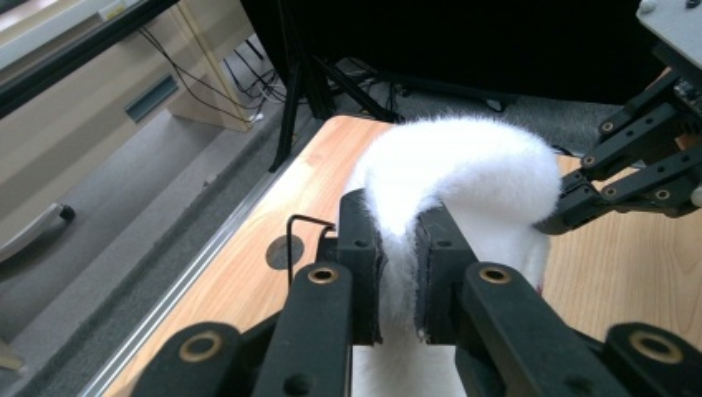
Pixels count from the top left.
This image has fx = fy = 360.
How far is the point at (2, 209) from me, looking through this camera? Approximately 101.5 cm.
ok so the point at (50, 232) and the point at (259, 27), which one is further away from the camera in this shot The point at (50, 232).
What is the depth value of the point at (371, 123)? Approximately 55.8 cm.
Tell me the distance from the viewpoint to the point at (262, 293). Approximately 41.0 cm.
